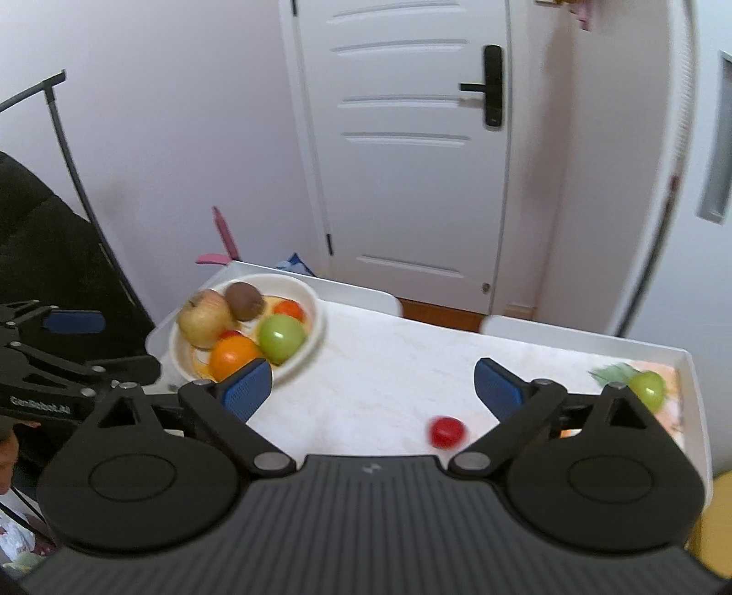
Tell me the distance from the viewpoint to the spot at (438, 182). Measure in cm. A rough figure will do. Just the number.

121

How far apart are the spot at (87, 322) and the spot at (481, 153) in real space, point to point? Measure in cm. A rough figure will do. Just the number.

117

Determine whether the spot at (589, 143) is positioned farther from the camera than the spot at (368, 463). Return a boolean.

True

